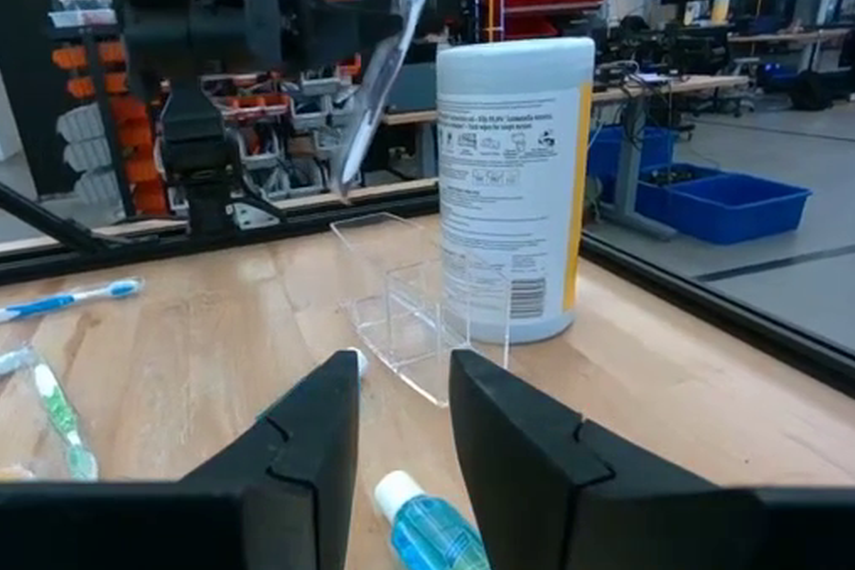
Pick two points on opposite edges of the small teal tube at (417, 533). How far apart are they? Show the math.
Physical size ≈ 3.4 cm
Opposite edges: (392, 544), (462, 516)
Size in pixels = √((462 - 392)² + (544 - 516)²) = 75 px
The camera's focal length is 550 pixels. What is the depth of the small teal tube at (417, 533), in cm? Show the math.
Distance = focal length × physical size / size in pixels = 550 × 3.4 / 75 = 24.9 cm
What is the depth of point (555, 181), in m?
0.367
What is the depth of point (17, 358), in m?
0.454
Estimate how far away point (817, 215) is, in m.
2.916
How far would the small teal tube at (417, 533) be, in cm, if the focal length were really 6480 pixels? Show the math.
Distance = focal length × physical size / size in pixels = 6480 × 3.4 / 75 = 293.8 cm
